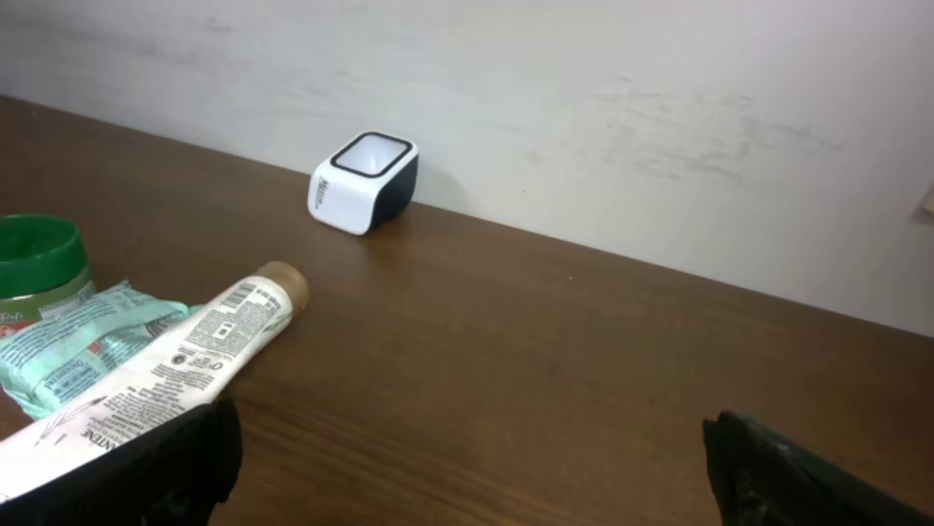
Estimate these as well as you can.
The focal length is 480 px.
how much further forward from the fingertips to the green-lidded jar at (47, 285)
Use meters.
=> 0.174 meters.
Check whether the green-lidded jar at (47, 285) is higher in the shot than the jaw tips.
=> Yes.
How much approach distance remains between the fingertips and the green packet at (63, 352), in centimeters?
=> 15.0 centimeters.
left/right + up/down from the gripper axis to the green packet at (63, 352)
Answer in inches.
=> Left by 9.1 inches; down by 3.5 inches.
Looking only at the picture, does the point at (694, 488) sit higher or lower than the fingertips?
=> Lower.
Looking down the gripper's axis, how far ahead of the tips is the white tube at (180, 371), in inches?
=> 6.1 inches.
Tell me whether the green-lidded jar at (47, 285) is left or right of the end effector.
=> Left.
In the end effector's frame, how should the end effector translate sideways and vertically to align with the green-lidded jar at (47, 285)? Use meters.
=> Left by 0.248 meters; down by 0.058 meters.
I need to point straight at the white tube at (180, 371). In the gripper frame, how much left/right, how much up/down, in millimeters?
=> Left by 170 millimeters; down by 106 millimeters.
